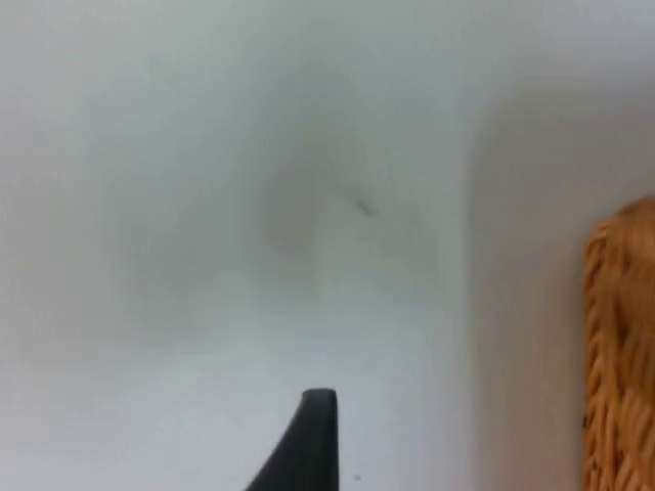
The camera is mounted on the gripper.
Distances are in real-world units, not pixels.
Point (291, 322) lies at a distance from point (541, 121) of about 10.1 cm.
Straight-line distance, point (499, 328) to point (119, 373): 12.0 cm.
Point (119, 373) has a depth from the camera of 15.3 cm.
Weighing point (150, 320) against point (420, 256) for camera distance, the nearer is point (150, 320).
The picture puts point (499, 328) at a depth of 20.7 cm.
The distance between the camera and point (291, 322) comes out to 17.2 cm.
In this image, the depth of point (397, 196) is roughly 17.9 cm.
